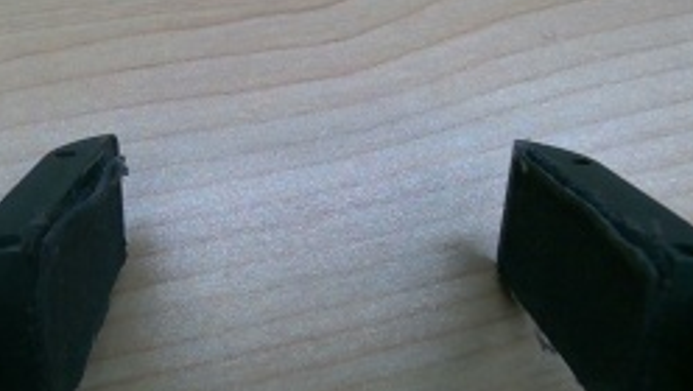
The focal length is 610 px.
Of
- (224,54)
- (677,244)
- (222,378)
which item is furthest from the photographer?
(224,54)

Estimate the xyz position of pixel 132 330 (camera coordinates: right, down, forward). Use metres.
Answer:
(-0.038, 0.024, 0.105)

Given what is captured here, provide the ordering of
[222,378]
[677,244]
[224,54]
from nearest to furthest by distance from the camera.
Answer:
1. [677,244]
2. [222,378]
3. [224,54]

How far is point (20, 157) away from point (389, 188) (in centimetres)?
7.4

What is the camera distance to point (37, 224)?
0.206ft

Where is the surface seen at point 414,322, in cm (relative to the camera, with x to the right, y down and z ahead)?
(1.2, 2.3, 11.4)

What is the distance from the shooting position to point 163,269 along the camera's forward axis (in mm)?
110

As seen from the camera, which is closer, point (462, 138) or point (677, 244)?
point (677, 244)

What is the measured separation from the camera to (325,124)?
0.417ft

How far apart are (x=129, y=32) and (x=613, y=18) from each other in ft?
0.37

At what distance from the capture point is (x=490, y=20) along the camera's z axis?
0.14 m

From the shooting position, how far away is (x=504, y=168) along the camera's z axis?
13.0 cm

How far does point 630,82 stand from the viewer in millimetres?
144

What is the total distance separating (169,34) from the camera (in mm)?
129

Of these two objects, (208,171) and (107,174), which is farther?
(208,171)

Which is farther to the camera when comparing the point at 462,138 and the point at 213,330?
the point at 462,138

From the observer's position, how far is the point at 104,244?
7.9cm

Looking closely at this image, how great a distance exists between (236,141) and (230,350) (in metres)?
0.04

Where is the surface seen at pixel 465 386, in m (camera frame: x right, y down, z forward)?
(0.020, 0.033, 0.111)

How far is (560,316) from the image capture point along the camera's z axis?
90 millimetres

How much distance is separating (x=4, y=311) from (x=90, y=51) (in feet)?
0.26

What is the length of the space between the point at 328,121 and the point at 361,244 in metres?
0.03
